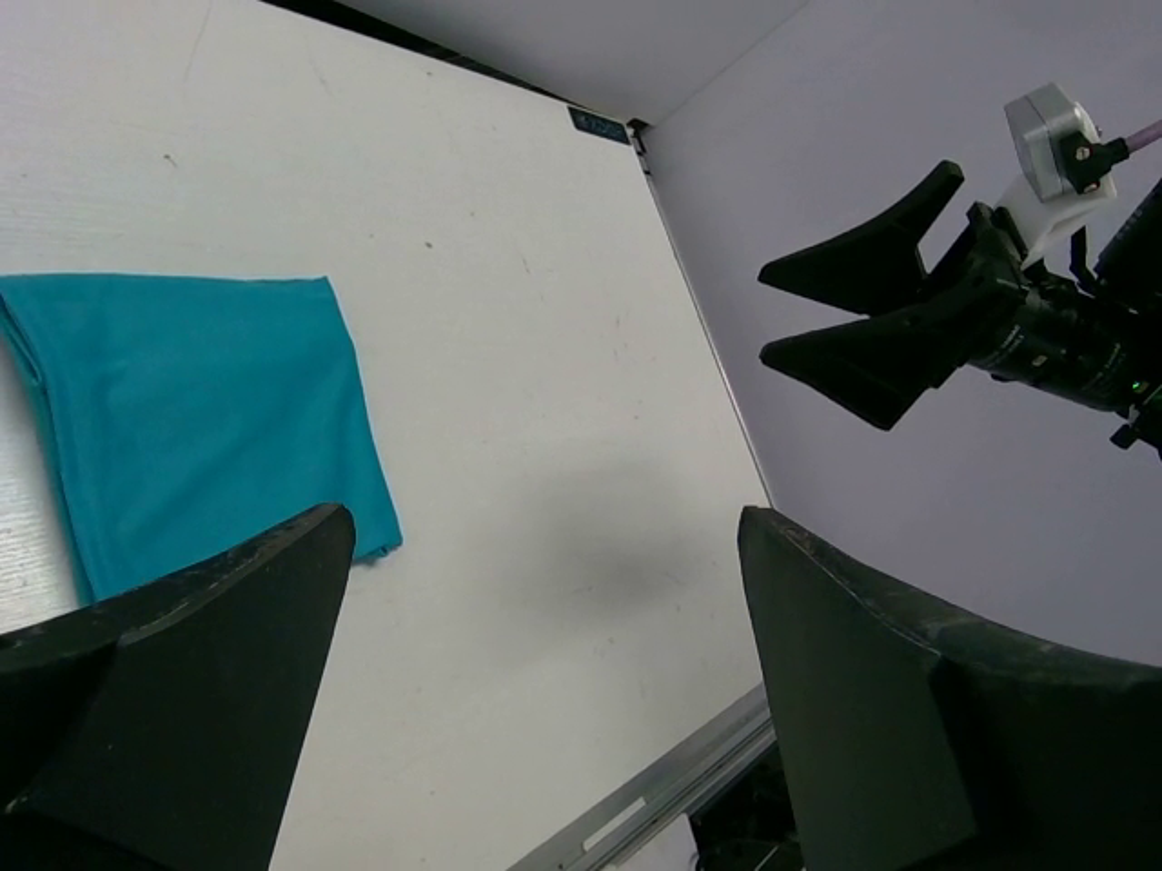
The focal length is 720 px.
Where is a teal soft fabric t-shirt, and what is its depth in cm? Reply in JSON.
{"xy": [200, 407], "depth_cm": 41.1}
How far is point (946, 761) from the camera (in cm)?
6.8
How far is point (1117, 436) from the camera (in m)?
0.39
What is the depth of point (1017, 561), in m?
0.76
